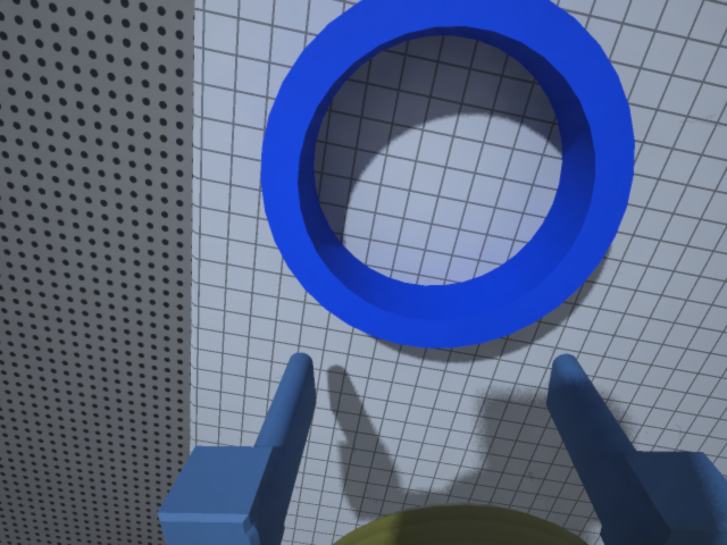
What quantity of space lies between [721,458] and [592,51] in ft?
0.579

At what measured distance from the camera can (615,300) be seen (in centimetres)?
14.6

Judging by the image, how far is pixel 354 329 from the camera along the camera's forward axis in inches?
6.22

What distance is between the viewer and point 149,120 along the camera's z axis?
927 millimetres

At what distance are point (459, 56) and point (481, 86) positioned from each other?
0.40 inches

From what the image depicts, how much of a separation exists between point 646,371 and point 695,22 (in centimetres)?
11.5

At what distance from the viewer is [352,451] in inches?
7.19

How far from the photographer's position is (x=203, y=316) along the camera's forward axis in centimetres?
16.0

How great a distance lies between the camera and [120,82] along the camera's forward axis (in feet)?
2.954

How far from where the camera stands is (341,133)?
0.427 feet

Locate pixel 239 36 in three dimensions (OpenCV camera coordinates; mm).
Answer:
(-34, -65, 122)

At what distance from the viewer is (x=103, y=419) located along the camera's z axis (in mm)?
1281

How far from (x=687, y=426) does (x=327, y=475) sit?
0.488ft

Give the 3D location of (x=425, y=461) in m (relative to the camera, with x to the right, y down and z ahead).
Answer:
(0.026, 0.080, 0.182)

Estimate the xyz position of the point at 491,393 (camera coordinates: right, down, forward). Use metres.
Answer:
(0.050, 0.047, 0.166)

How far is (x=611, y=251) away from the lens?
0.455ft
